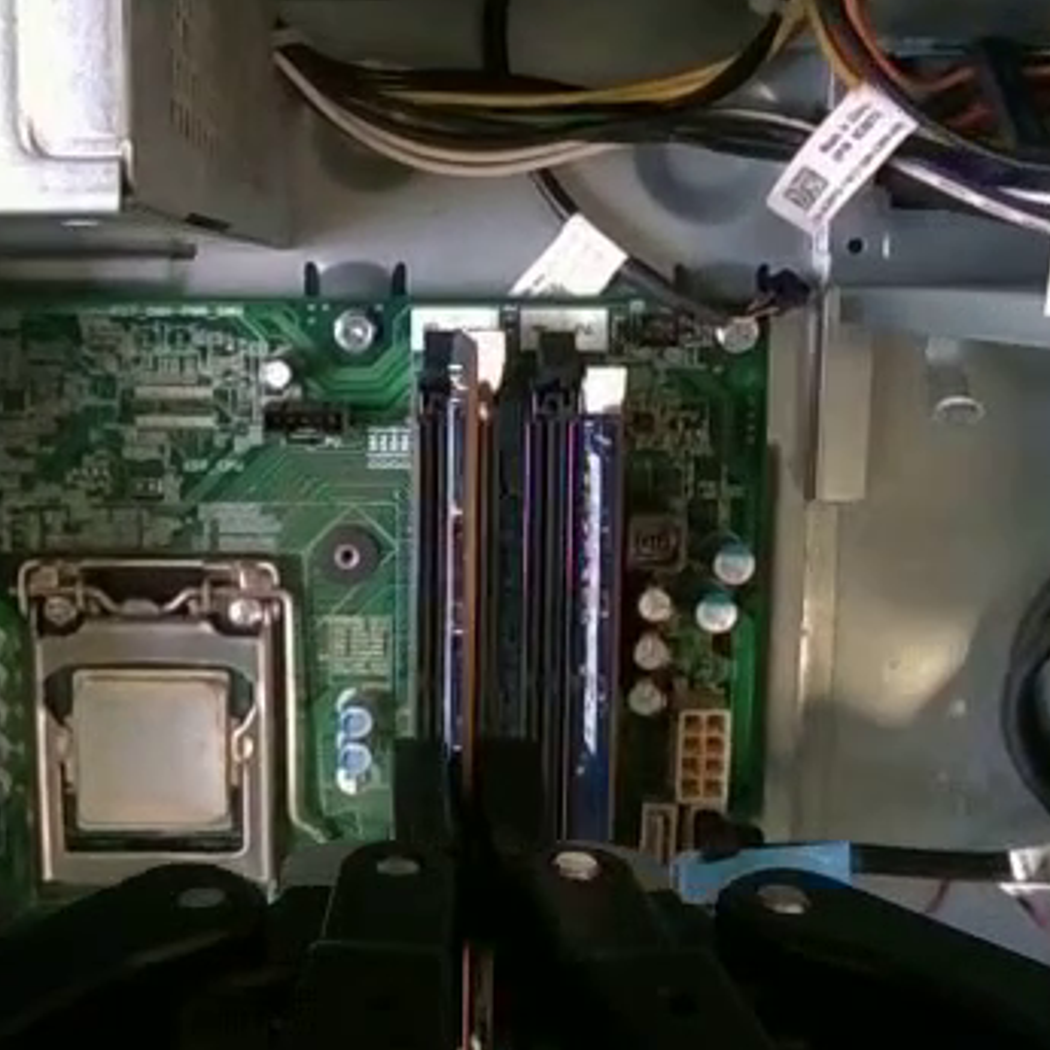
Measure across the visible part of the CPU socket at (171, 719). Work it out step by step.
Real size ~ 4.9 cm
Opposite edges: (38, 719), (290, 719)
Size in the image = 290 - 38 = 252 px
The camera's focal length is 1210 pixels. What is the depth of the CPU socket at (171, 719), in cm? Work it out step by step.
Depth = focal length * real size / size in the image = 1210 * 4.9 / 252 = 23.5 cm
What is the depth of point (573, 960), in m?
0.10
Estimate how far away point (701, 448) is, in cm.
23.0
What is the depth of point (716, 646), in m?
0.23
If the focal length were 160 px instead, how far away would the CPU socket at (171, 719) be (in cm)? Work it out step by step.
Depth = focal length * real size / size in the image = 160 * 4.9 / 252 = 3.1 cm
